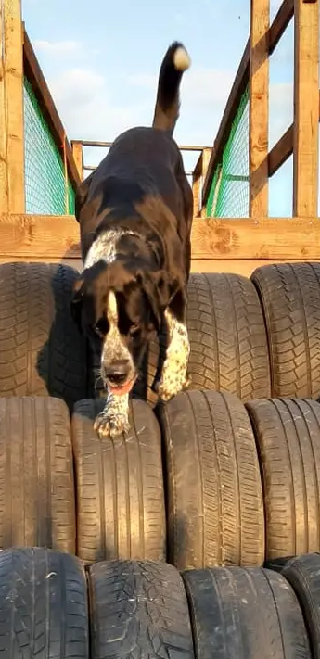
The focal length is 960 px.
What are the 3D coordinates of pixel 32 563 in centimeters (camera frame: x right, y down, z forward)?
(-38, 69, 277)

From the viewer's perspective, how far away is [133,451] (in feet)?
12.0

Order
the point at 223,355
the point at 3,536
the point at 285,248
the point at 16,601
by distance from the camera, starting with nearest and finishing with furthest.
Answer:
the point at 16,601
the point at 3,536
the point at 223,355
the point at 285,248

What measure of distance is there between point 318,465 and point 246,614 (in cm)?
113

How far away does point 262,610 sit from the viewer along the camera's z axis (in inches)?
109

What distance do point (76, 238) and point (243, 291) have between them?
1.36 m

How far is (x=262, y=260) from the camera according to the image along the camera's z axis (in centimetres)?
602

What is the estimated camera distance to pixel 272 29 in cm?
754

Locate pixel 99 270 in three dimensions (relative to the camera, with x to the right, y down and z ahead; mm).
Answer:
(-258, -249, 4203)

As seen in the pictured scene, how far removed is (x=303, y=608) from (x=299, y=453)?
3.21 feet

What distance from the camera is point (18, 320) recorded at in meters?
4.51

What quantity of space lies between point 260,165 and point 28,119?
73.4 inches

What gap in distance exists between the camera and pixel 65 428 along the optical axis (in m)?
3.69

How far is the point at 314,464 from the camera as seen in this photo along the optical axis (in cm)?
376

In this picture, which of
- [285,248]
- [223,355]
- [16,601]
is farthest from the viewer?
[285,248]

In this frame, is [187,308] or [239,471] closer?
[239,471]

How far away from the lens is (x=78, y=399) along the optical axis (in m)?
4.53

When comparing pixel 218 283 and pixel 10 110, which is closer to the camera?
pixel 218 283

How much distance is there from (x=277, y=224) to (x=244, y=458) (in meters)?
2.57

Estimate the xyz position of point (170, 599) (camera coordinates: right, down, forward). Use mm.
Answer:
(29, 797, 2759)

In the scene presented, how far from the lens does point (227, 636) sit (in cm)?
269

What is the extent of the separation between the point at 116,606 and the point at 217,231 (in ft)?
12.0

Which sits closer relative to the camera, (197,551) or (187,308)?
(197,551)
